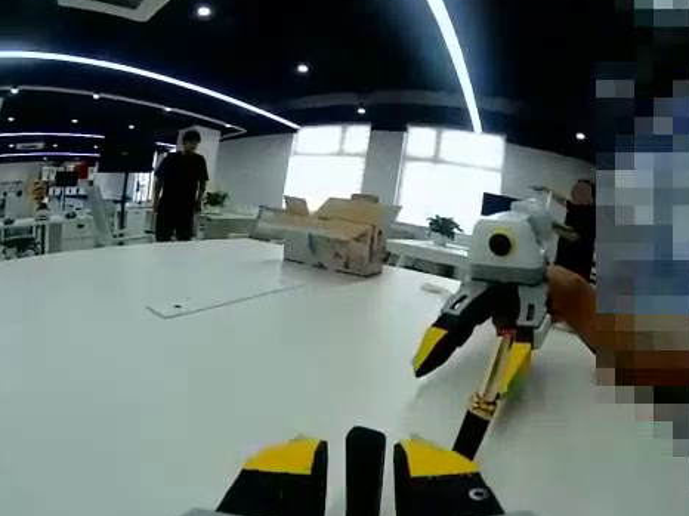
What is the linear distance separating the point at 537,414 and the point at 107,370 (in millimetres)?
366

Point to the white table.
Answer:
(73, 361)

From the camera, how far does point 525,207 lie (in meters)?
0.273

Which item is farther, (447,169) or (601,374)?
(447,169)

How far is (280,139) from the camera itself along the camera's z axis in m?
5.820

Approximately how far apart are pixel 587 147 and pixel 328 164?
447.5 cm

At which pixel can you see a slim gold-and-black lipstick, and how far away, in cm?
[487,401], 14.5 cm

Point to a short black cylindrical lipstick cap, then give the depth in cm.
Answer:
(365,478), 10.0 cm

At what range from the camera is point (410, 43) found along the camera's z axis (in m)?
2.745

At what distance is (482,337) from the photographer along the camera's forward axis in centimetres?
39.0

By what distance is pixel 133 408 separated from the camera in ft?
0.512

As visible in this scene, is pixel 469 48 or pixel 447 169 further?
pixel 447 169

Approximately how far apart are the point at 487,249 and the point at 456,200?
4739 mm

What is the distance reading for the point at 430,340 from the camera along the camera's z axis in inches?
9.93

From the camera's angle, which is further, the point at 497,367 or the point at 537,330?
the point at 537,330

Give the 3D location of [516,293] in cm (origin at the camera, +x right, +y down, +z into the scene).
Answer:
(17.0, 3.2, 27.3)

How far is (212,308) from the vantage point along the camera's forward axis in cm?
38.3

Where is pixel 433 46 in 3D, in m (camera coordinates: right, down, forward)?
(0.919, -2.329, 2.712)

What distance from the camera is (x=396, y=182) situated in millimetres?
5076

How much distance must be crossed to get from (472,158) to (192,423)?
201.94 inches
